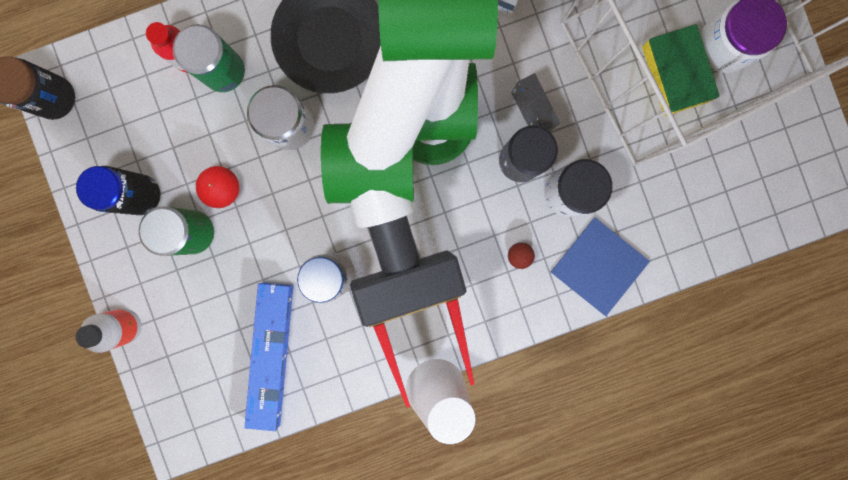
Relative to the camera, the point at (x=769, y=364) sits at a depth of 71.9 in.
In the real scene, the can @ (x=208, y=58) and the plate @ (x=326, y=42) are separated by 7.5 in, point to point.
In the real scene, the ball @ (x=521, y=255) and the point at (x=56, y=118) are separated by 28.2 in, point to point.
